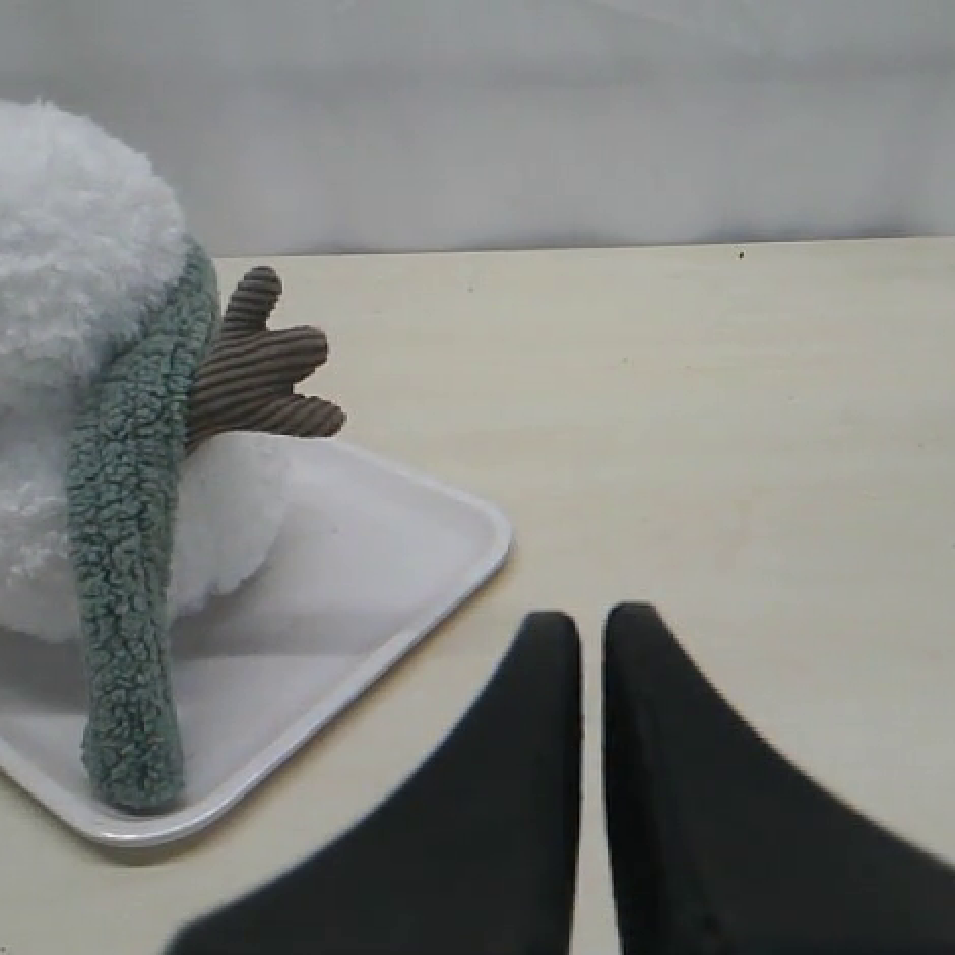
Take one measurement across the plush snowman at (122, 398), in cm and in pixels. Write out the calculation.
Actual size ~ 21.2 cm
Endpoints: (122, 143), (122, 807)
Size in the image = 807 - 143 = 664 px
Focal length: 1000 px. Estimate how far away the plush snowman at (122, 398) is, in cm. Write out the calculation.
Distance from the camera = focal length * actual size / size in the image = 1000 * 21.2 / 664 = 31.9 cm
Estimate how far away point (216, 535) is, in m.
0.363
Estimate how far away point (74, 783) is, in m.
0.329
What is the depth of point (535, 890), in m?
0.060
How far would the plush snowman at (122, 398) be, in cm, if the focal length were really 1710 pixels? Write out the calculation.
Distance from the camera = focal length * actual size / size in the image = 1710 * 21.2 / 664 = 54.6 cm
